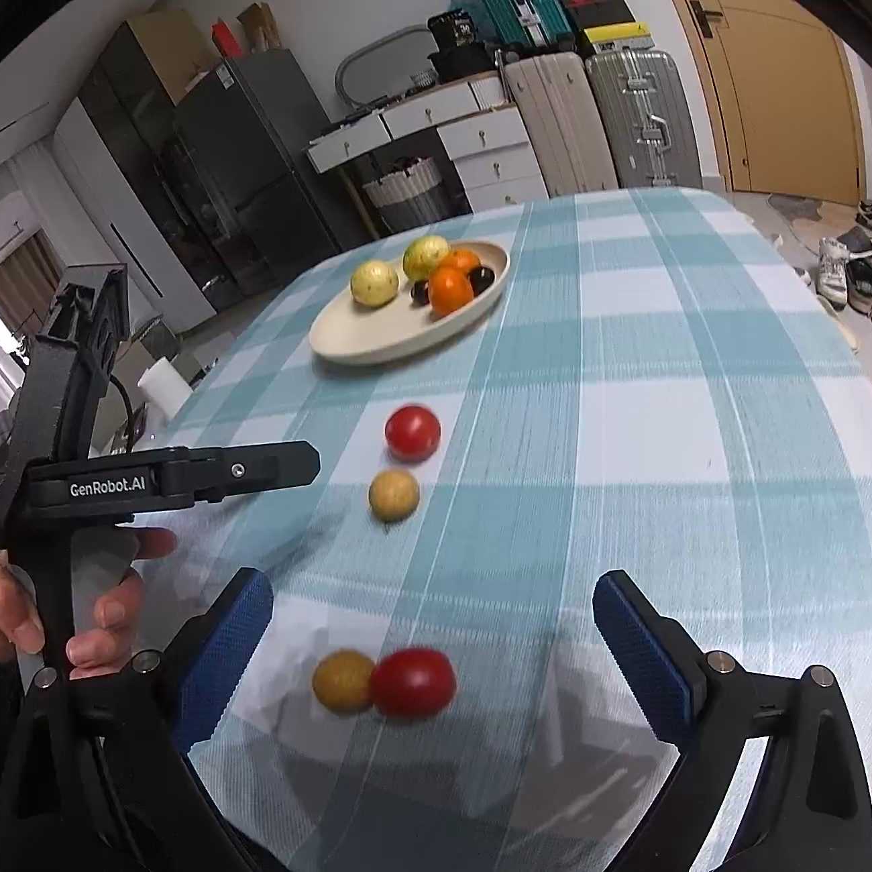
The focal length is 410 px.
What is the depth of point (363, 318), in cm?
39.8
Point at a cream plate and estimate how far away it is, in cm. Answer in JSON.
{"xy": [352, 334], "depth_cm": 38.4}
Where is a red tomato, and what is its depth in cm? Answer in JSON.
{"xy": [412, 431], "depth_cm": 22.2}
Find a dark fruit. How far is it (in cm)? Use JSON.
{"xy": [486, 274], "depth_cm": 32.1}
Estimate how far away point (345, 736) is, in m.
0.148
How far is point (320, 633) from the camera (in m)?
0.187
